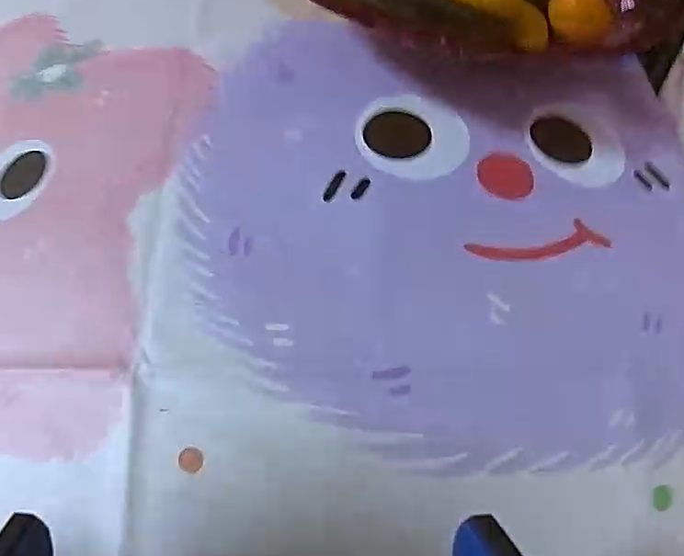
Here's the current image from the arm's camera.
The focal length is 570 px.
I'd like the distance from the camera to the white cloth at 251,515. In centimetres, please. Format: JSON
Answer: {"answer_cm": 23.3}
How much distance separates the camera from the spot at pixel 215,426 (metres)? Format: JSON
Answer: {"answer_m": 0.251}
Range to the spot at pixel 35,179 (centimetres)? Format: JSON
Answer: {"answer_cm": 32.9}
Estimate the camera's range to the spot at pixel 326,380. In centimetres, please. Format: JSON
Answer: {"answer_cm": 26.0}
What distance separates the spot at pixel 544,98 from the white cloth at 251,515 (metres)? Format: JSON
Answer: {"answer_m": 0.299}
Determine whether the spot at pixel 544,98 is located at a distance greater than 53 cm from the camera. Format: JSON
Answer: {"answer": false}
